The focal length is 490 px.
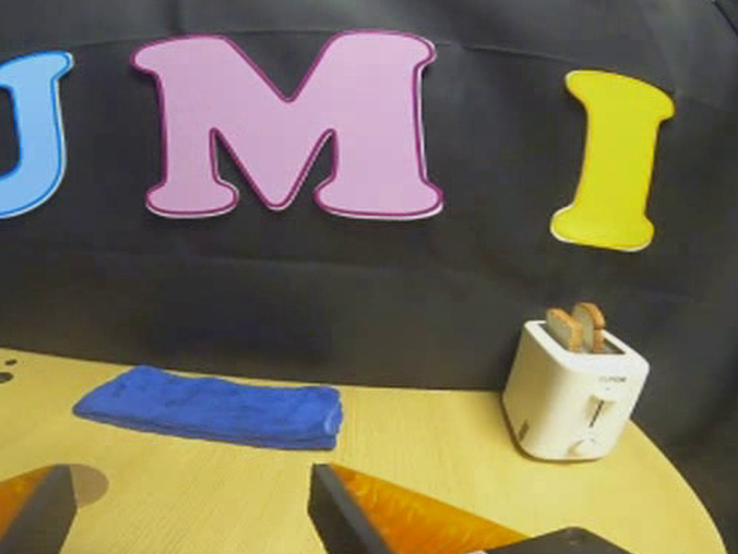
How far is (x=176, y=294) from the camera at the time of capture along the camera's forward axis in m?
0.626

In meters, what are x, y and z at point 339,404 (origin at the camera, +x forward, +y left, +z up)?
(0.634, 0.033, -0.196)

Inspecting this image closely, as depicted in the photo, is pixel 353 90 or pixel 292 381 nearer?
pixel 353 90

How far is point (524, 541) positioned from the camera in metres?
0.089

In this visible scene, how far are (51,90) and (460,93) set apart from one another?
0.549 m

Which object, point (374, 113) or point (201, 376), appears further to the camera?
point (201, 376)

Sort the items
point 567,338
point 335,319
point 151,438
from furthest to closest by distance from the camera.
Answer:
point 335,319 → point 567,338 → point 151,438

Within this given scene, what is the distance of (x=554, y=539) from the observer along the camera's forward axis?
89mm

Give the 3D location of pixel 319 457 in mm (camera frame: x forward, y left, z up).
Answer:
(525, 47, -240)

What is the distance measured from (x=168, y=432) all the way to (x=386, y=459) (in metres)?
0.274

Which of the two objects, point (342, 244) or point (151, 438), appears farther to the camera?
point (342, 244)

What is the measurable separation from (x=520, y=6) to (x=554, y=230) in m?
0.341

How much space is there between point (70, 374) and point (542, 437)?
700mm

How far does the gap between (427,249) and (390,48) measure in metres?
0.295

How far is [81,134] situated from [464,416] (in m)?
0.699

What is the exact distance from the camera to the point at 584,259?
64.4 centimetres

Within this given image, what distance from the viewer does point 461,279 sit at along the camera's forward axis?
2.132 ft

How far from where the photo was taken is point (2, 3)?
1.458ft

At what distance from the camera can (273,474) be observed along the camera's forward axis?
48.0cm

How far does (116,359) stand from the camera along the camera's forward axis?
0.662 metres

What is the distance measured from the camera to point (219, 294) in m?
0.631

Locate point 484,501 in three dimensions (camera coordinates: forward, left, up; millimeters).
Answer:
(461, -147, -263)

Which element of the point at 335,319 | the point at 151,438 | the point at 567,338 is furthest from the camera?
the point at 335,319
